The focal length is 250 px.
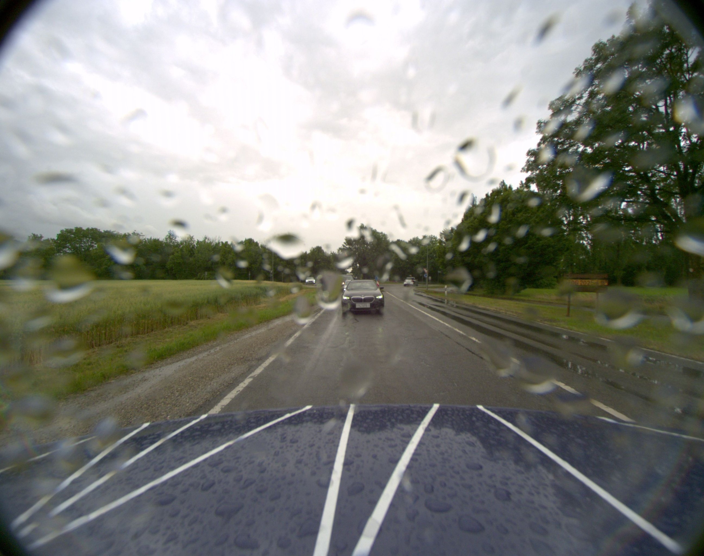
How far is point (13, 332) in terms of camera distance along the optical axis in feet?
17.2

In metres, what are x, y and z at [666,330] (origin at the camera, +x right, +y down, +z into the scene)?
(10.10, 1.61, 7.97)

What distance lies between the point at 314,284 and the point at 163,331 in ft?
100

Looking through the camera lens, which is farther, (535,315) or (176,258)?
(176,258)

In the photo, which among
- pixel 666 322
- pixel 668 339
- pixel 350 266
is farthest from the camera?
pixel 350 266

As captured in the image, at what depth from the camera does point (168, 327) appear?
8.97 metres

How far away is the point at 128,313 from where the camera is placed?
770 cm

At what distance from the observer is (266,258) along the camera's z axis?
214 ft

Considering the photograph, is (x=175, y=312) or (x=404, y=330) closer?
(x=404, y=330)

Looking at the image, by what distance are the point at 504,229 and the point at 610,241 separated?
6609 centimetres

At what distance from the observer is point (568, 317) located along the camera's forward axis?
1049 centimetres

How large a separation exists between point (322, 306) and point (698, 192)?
61.9ft

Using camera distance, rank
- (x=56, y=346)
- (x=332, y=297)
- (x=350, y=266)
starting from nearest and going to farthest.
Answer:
(x=56, y=346) → (x=332, y=297) → (x=350, y=266)

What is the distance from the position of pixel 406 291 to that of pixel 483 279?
839 cm

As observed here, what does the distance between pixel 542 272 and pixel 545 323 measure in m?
16.7

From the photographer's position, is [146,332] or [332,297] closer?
[146,332]

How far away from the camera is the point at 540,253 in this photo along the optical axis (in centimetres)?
1986

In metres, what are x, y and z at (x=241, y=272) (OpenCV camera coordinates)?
(-29.23, -2.12, 64.87)

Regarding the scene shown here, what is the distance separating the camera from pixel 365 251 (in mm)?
48303

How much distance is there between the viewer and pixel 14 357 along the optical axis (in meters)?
4.93

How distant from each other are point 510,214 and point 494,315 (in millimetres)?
14356

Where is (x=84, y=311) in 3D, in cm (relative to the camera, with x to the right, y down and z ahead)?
(-827, 94, 760)

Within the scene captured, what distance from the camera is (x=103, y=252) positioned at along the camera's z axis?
73.9 meters
